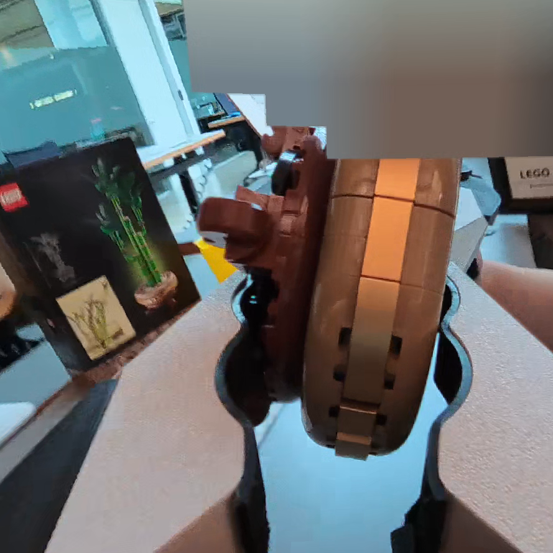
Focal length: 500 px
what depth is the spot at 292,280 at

Approx. 10.9cm.

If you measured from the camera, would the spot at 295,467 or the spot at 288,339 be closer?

The spot at 288,339.

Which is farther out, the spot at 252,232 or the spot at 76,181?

The spot at 76,181.

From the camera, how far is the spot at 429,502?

Approx. 7.0cm.

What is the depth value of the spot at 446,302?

Approx. 11.4cm.

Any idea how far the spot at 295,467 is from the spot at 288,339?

Approx. 32.9cm.

